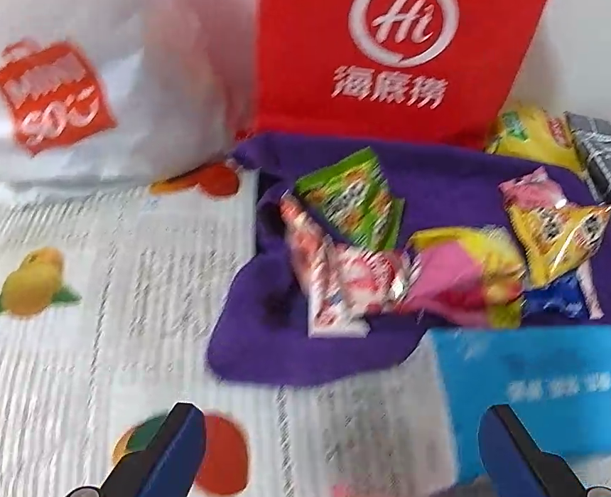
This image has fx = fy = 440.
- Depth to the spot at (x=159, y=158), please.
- Roughly 350 mm.
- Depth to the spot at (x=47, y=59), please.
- Roughly 249 mm.
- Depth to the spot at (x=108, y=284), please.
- Roughly 301 mm.
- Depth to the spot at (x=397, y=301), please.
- Roughly 284 mm.
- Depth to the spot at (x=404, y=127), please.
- Roughly 383 mm.
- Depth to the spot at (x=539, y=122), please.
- Roughly 441 mm.
